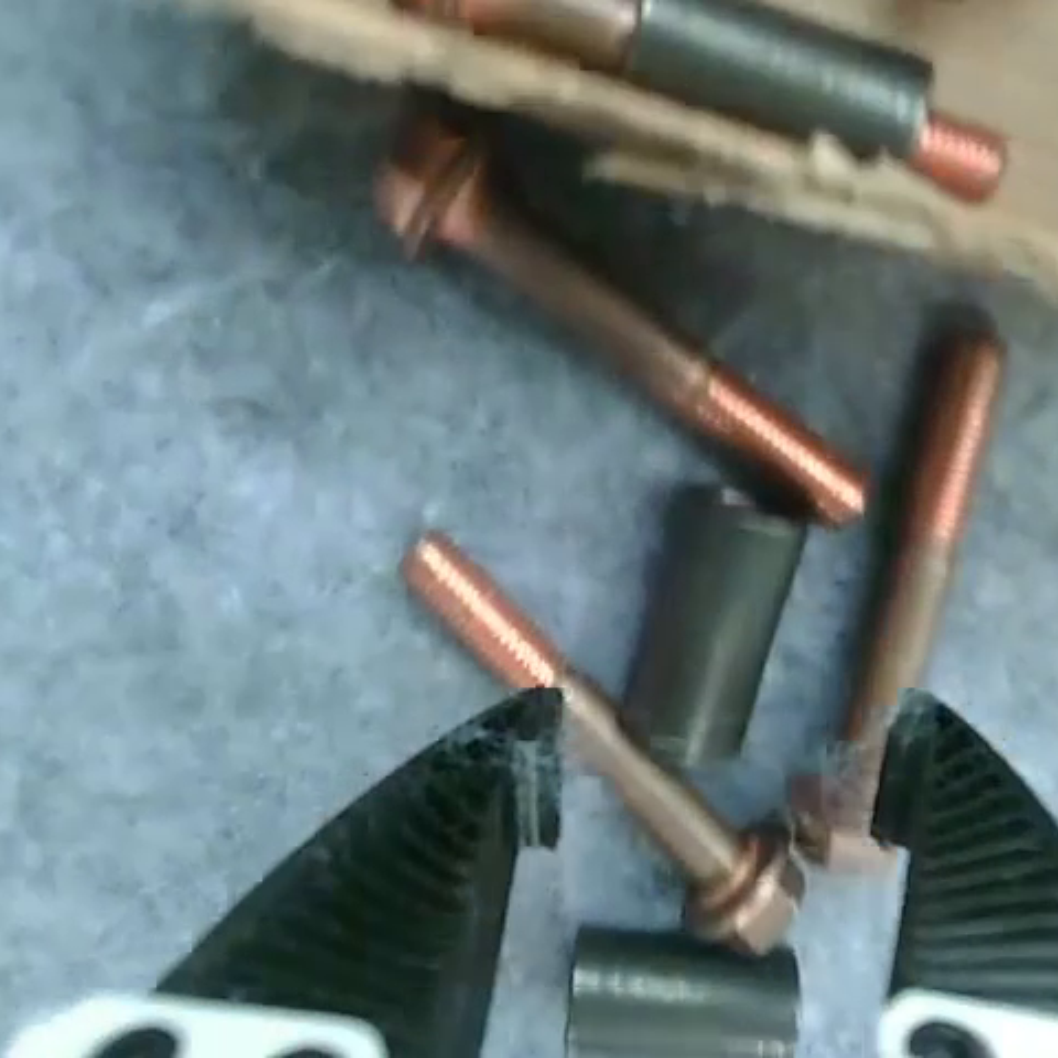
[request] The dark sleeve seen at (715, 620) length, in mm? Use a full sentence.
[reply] Along its longest axis, the dark sleeve seen at (715, 620) measures 38 millimeters.
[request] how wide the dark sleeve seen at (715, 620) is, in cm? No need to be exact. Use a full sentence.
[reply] The dark sleeve seen at (715, 620) is approximately 2 centimeters in width.
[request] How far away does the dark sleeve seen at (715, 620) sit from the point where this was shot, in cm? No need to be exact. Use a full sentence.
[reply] From the viewpoint of this photo, the dark sleeve seen at (715, 620) is 13 centimeters away.
